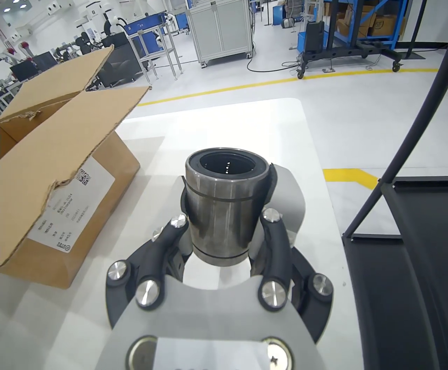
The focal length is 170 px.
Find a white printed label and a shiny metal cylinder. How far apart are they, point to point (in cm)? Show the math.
White printed label: pixel (72, 204), depth ≈ 22.6 cm
Shiny metal cylinder: pixel (228, 185), depth ≈ 8.3 cm
Offset across the image ≈ 20.6 cm
Depth offset = 22.6 - 8.3 = 14.3 cm
Straight-line distance = √(offset across the image² + depth offset²) = √(20.6² + 14.3²) = 25.1 cm
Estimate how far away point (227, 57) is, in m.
3.05
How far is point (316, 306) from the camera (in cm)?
6.0
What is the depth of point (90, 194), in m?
0.25
